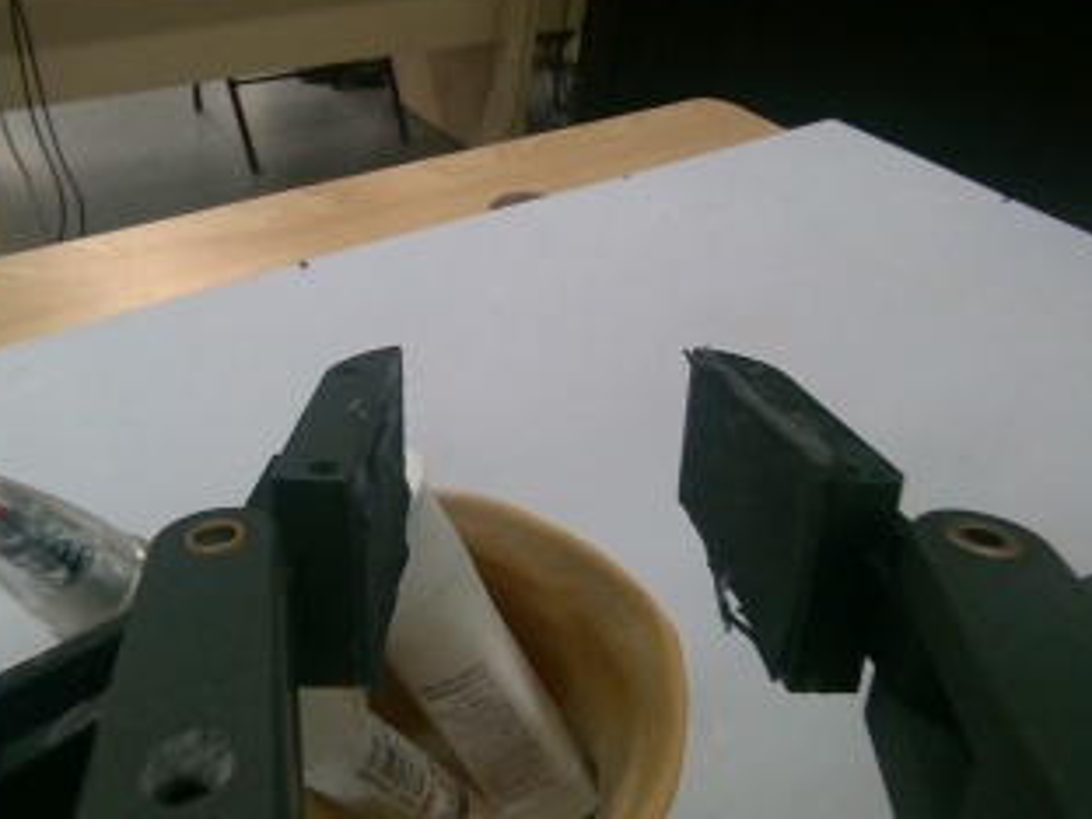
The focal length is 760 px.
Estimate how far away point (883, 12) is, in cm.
100.7
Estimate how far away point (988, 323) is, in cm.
34.9
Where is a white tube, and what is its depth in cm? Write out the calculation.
Position in the image: (456, 656)
Edge pixels: (406, 685), (507, 629)
Apparent size = sqrt((507 - 406)**2 + (685 - 629)**2) = 115 px
True size ~ 2.2 cm
Distance = focal length * true size / apparent size = 760 * 2.2 / 115 = 14.5 cm
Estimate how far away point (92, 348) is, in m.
0.293
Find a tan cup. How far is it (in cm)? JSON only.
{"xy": [596, 635], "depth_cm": 14.6}
